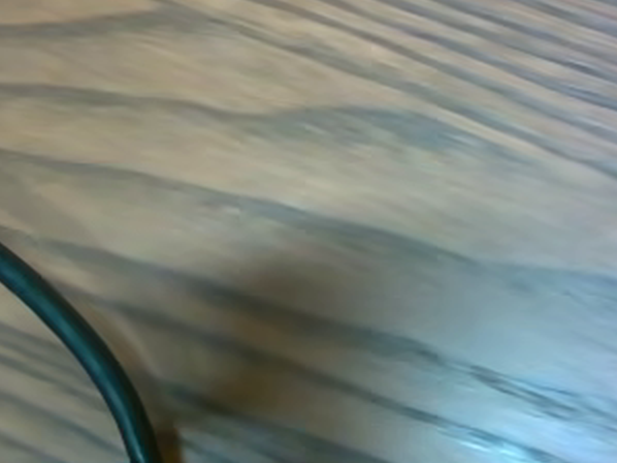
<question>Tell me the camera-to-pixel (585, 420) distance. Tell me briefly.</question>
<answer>The camera is 10.0 cm from pixel (585, 420).</answer>
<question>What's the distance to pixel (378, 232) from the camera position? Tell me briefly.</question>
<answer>Its depth is about 10.8 cm.</answer>
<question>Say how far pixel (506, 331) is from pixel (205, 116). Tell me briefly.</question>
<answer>approx 5.8 cm</answer>
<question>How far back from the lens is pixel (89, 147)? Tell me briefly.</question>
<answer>Pixel (89, 147) sits about 11.2 cm away.</answer>
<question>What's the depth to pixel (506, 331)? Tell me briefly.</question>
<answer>Depth: 10.4 cm.</answer>
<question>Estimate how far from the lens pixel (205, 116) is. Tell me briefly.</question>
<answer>11.4 cm, roughly.</answer>
